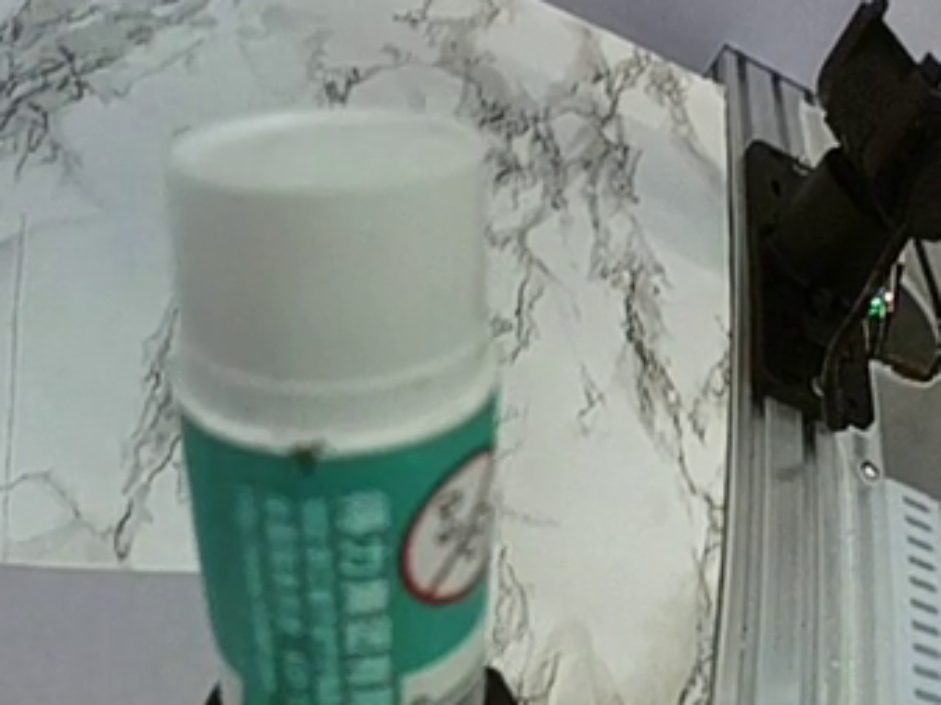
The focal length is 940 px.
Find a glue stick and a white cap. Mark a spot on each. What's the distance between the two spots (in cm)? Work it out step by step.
Glue stick: at (332, 377), depth ≈ 4.4 cm
White cap: at (327, 229), depth ≈ 4.3 cm
Difference across the image ≈ 0.7 cm
Depth difference = 4.4 - 4.3 = 0.1 cm
Straight-line distance = √(difference across the image² + depth difference²) = √(0.7² + 0.1²) = 0.7 cm
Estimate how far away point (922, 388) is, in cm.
43.1
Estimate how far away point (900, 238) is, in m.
0.380
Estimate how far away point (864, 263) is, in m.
0.406
